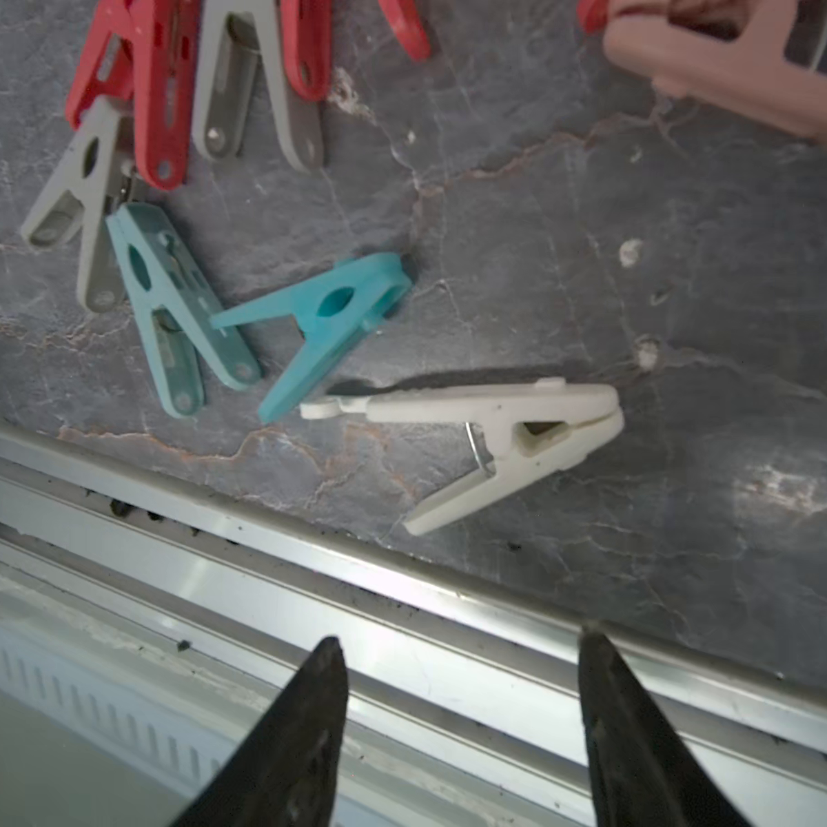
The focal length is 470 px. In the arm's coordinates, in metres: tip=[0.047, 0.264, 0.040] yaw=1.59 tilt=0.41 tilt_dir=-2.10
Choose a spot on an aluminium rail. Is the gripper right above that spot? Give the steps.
Aluminium rail: pixel (426, 573)
Where the gripper would land: (499, 571)
Offset right in the image ≈ -0.021 m
Offset up in the image ≈ -0.005 m
Image right, in the arm's axes = (cos(yaw), sin(yaw)) = (cos(1.59), sin(1.59)) = (-0.019, 1.000)
Image up, in the arm's axes = (-sin(yaw), cos(yaw)) = (-1.000, -0.019)
Move = offset right · image right + offset up · image up = -0.021 · (-0.019, 1.000) + (-0.005) · (-1.000, -0.019) = (0.005, -0.021) m
Goal = tip + move = (0.047, 0.264) + (0.005, -0.021) = (0.052, 0.243) m
Length of the move = √(0.005² + (-0.021)²) = 0.022 m
Lined up (within 0.02 m)? 0.022 ≥ 0.02, so no
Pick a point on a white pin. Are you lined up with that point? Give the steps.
White pin: pixel (497, 429)
Where the gripper would land: (499, 571)
Offset right in the image ≈ 0.003 m
Offset up in the image ≈ 0.042 m
Image right, in the arm's axes = (cos(yaw), sin(yaw)) = (cos(1.59), sin(1.59)) = (-0.019, 1.000)
Image up, in the arm's axes = (-sin(yaw), cos(yaw)) = (-1.000, -0.019)
Move = offset right · image right + offset up · image up = 0.003 · (-0.019, 1.000) + 0.042 · (-1.000, -0.019) = (-0.042, 0.002) m
Goal = tip + move = (0.047, 0.264) + (-0.042, 0.002) = (0.005, 0.266) m
Length of the move = √((-0.042)² + 0.002²) = 0.042 m
Lined up (within 0.02 m)? 0.042 ≥ 0.02, so no
